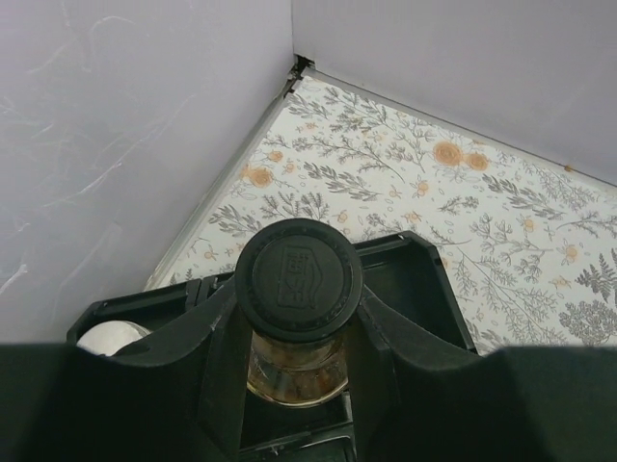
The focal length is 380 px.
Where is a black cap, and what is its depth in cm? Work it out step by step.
Location: (299, 269)
Endpoints: (235, 280), (362, 280)
Size in pixels = 362 - 235 = 127 px
Actual size ≈ 3.5 cm
Distance = focal length * actual size / size in pixels = 380 * 3.5 / 127 = 10.5 cm
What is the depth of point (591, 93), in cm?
43.3
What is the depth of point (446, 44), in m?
0.462
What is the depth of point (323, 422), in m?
0.321
